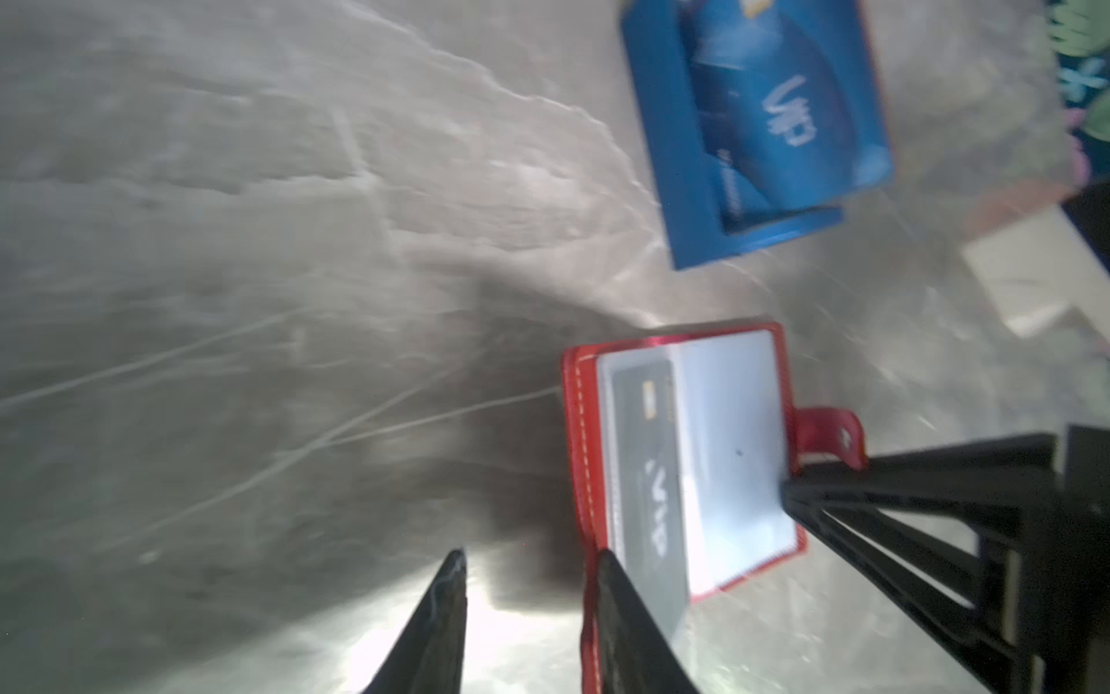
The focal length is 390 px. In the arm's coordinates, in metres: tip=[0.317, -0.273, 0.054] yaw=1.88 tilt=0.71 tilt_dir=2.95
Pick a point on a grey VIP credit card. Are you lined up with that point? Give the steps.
Grey VIP credit card: pixel (645, 466)
Spot straight below the gripper: (493, 521)
Error right in the image ≈ 0.045 m
Error up in the image ≈ 0.018 m
Image right, in the arm's axes = (cos(yaw), sin(yaw)) = (cos(1.88), sin(1.88)) = (-0.304, 0.953)
Image up, in the arm's axes = (-sin(yaw), cos(yaw)) = (-0.953, -0.304)
Move = error right · image right + error up · image up = 0.045 · (-0.304, 0.953) + 0.018 · (-0.953, -0.304) = (-0.031, 0.037) m
Goal = tip + move = (0.317, -0.273) + (-0.031, 0.037) = (0.286, -0.236) m
Length of the move = √((-0.031)² + 0.037²) = 0.048 m
Lined up (within 0.02 m)? 0.048 ≥ 0.02, so no
